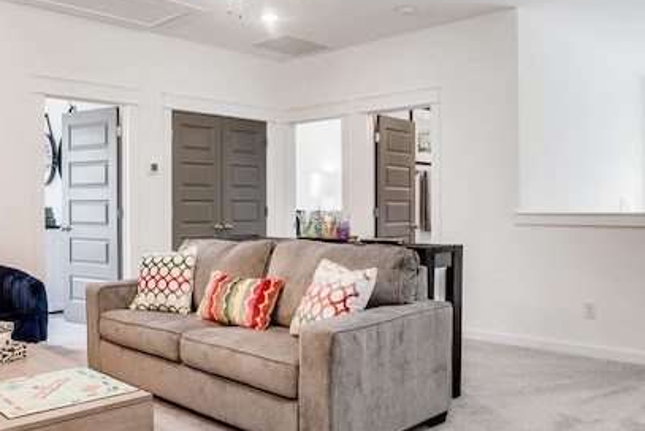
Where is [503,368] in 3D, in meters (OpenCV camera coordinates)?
(1.20, 1.02, 4.14)

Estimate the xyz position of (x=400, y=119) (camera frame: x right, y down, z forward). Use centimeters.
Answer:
(80, -100, 625)

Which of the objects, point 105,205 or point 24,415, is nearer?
point 24,415

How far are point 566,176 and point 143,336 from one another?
4067mm

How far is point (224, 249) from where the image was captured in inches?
149

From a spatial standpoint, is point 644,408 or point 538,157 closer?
point 644,408

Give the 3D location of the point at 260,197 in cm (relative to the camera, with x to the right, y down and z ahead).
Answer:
(-66, -20, 639)

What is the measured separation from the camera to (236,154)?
6127 mm

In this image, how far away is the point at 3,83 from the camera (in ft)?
14.5

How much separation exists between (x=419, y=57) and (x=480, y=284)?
2.04 m

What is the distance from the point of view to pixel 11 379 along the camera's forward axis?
238cm

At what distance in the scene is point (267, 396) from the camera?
265cm

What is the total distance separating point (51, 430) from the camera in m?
2.00

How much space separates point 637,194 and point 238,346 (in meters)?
6.05

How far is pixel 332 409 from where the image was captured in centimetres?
242

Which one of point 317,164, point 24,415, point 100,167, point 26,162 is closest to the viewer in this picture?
point 24,415

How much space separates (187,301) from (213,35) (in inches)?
112

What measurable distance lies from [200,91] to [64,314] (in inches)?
99.2

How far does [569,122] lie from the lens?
5683 mm

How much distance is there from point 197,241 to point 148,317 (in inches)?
31.1

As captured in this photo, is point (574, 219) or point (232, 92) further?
point (232, 92)

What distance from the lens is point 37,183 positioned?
4.62 m

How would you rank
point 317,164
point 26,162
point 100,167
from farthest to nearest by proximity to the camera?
point 317,164, point 100,167, point 26,162
